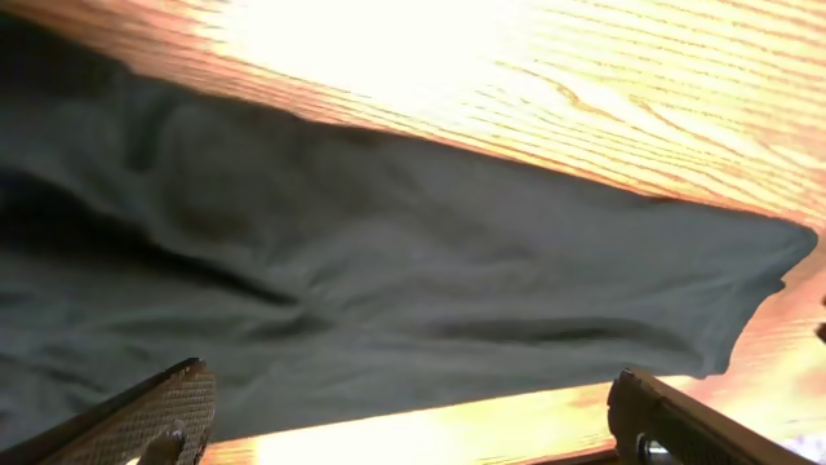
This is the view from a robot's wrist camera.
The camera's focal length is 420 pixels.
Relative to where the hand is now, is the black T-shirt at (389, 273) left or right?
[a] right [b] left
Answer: [b]
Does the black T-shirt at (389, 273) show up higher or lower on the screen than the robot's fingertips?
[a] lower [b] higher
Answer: [b]
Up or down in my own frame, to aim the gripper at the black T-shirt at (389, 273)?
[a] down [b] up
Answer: [a]
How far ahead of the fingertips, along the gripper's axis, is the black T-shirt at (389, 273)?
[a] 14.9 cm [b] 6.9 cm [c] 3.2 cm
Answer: [a]
